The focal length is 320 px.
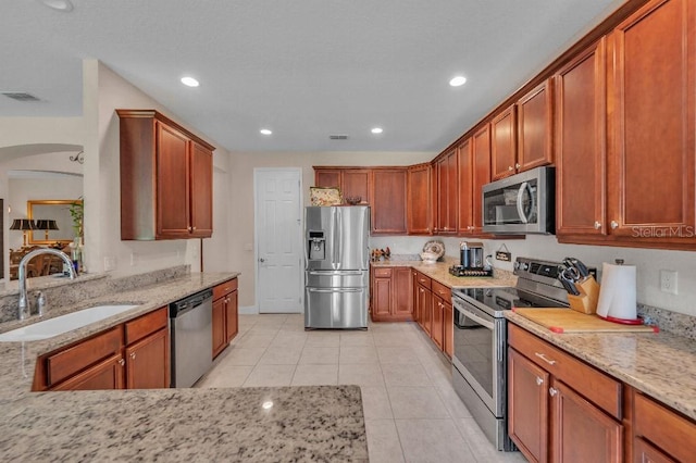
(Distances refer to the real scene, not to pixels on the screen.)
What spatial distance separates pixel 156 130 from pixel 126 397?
2456 mm

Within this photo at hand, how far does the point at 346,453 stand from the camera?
2.15ft

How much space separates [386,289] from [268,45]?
3.47 metres

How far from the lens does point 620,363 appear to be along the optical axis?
1.21 meters

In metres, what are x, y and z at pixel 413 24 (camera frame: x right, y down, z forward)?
(0.42, -1.32, 2.02)

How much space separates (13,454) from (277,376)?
260 centimetres

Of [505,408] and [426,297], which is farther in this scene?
[426,297]

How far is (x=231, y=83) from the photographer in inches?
110

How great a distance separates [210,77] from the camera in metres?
2.70

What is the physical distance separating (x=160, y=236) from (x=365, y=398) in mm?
2238

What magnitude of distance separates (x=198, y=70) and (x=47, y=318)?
2.05 metres

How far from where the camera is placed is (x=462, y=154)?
3.58 meters

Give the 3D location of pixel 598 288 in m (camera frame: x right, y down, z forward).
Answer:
(1.48, 0.34, 1.87)

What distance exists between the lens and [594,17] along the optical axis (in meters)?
1.96

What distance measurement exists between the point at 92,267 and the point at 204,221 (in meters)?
1.26

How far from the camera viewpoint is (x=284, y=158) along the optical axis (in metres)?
5.23

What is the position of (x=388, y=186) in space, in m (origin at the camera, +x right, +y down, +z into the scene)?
(0.65, -0.72, 5.03)

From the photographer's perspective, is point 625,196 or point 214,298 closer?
point 625,196

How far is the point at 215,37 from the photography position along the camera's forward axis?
2148 millimetres

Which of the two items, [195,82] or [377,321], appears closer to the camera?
[195,82]

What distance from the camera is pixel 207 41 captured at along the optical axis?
220 centimetres

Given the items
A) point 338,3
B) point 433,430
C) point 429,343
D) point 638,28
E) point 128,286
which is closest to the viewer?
point 638,28

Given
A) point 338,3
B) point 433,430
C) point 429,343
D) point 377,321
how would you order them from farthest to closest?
1. point 377,321
2. point 429,343
3. point 433,430
4. point 338,3
